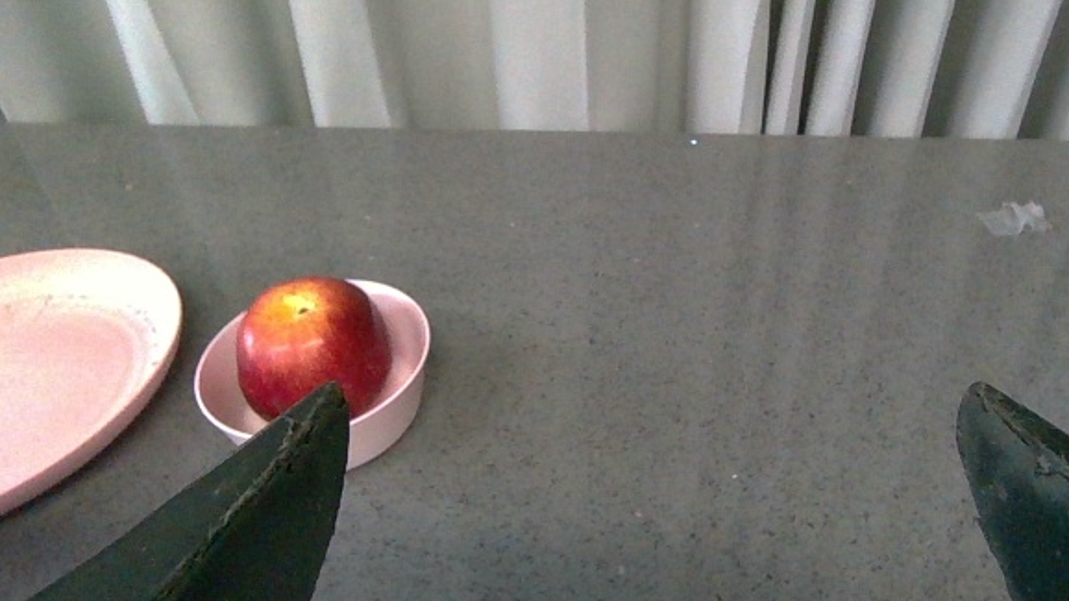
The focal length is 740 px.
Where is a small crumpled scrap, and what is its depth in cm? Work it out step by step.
Position in the image: (1012, 219)
Edge pixels: (979, 221), (1046, 216)
Size in pixels = √((1046 - 979)² + (221 - 216)²) = 67 px
Actual size ≈ 5.4 cm
Distance from the camera = focal length · actual size / size in pixels = 740 · 5.4 / 67 = 59.6 cm
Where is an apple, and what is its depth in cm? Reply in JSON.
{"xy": [313, 344], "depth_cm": 35.3}
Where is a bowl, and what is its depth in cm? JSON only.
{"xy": [394, 396], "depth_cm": 35.5}
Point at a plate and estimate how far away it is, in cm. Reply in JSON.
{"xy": [76, 361], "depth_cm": 43.1}
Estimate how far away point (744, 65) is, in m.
0.654
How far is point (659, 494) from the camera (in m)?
0.361
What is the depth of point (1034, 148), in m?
0.677
